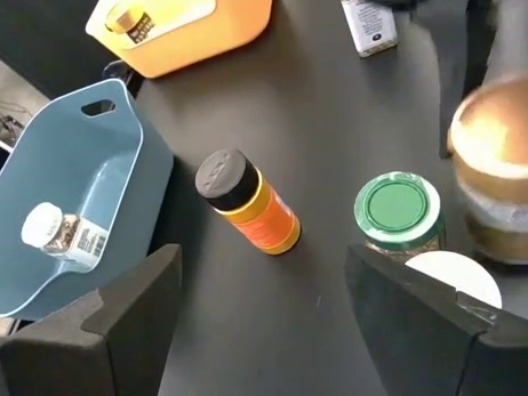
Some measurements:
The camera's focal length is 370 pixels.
Q: What's the approach distance from the fingertips to the dark lid seen at column 247, row 200?
A) 31.2 cm
B) 16.4 cm
A: B) 16.4 cm
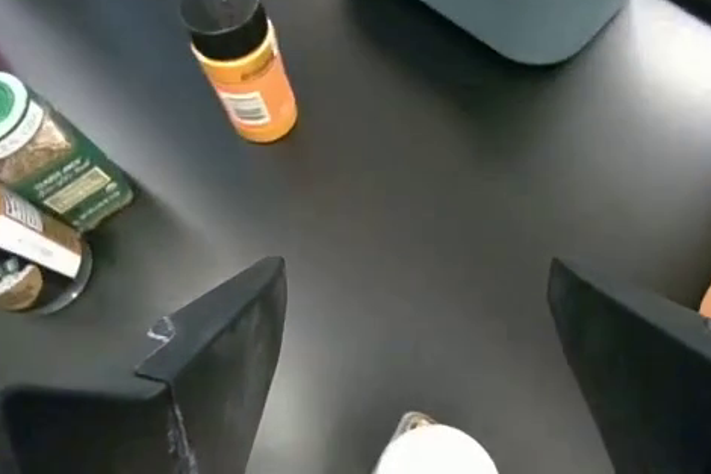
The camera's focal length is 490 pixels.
Q: What's the approach distance from the fingertips to the white-lidded jar seen at column 434, row 450?
A) 7.2 cm
B) 3.8 cm
C) 1.1 cm
D) 2.0 cm
A: B) 3.8 cm
